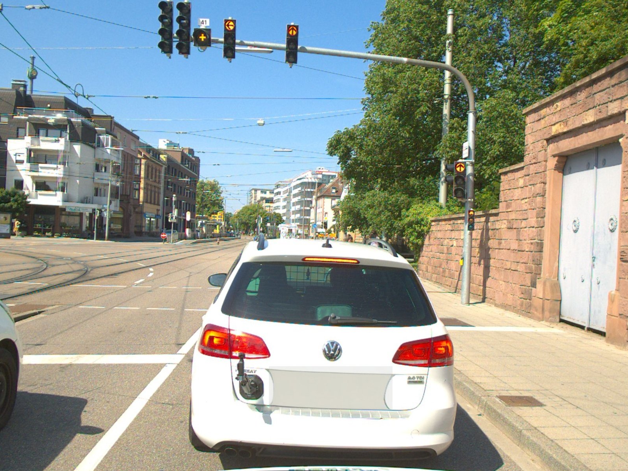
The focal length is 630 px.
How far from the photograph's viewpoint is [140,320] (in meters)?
10.5

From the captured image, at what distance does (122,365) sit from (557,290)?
7.96 metres

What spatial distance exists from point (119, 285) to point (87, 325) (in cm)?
746

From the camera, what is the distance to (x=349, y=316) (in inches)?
147

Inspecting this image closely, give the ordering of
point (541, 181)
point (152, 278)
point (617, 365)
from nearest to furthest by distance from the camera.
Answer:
point (617, 365)
point (541, 181)
point (152, 278)

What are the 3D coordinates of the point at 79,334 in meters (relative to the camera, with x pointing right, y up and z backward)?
(-3.31, -1.32, -8.89)

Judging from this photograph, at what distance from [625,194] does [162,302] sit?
8.78 meters

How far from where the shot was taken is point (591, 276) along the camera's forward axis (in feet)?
34.5

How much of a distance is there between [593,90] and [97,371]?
8.35m

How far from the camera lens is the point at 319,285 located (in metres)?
3.76

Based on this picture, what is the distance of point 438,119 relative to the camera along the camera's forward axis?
83.5ft

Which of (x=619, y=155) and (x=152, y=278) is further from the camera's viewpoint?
(x=152, y=278)

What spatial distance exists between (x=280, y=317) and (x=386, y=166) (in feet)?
86.1

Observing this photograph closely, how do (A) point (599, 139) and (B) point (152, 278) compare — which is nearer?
(A) point (599, 139)

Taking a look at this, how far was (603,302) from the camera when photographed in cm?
1014

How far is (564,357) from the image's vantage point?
7.73 metres

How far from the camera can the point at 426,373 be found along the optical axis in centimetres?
367

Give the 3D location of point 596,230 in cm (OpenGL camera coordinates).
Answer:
(460, 7, -1040)

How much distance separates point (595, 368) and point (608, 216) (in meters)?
3.70

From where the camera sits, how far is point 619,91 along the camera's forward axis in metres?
9.23

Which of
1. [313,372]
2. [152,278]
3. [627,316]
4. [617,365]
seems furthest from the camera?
[152,278]

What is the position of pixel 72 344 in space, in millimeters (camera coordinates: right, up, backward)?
(-3189, -1367, -8322)
